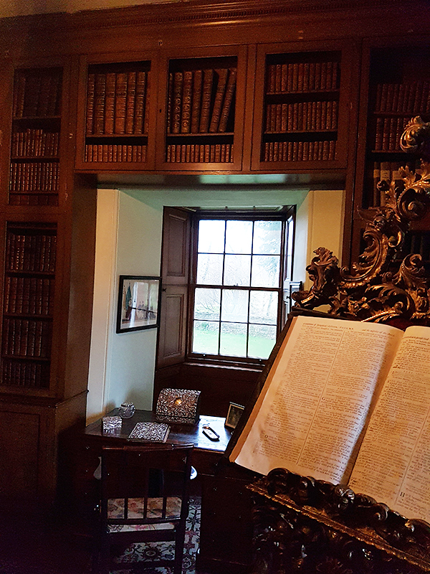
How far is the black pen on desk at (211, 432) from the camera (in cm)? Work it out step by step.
Edges: (202, 425), (219, 441)
True size: about 14.6 cm
Size in pixels = sqrt((219 - 202)^2 + (441 - 425)^2) = 23 px
Focal length: about 440 px
Distance = focal length * true size / size in pixels = 440 * 14.6 / 23 = 279.3 cm
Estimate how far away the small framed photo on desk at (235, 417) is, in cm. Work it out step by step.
Edges: (237, 404), (229, 427)
True size: about 17.1 cm
Size in pixels = sqrt((237 - 229)^2 + (427 - 404)^2) = 24 px
Distance = focal length * true size / size in pixels = 440 * 17.1 / 24 = 313.5 cm
